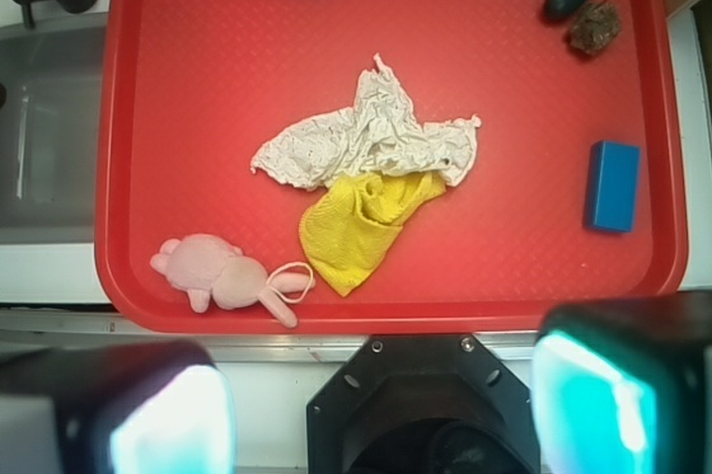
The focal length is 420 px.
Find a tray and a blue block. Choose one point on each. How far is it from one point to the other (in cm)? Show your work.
Tray: at (192, 60), depth ≈ 31.9 cm
Blue block: at (610, 186), depth ≈ 30.3 cm
Gap in the image plane ≈ 33.1 cm
Depth gap = 31.9 - 30.3 = 1.6 cm
Distance = sqrt(gap in the image plane^2 + depth gap^2) = sqrt(33.1^2 + 1.6^2) = 33.1 cm
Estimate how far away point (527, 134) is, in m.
0.32
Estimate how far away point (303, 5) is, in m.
0.32
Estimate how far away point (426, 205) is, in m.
0.31
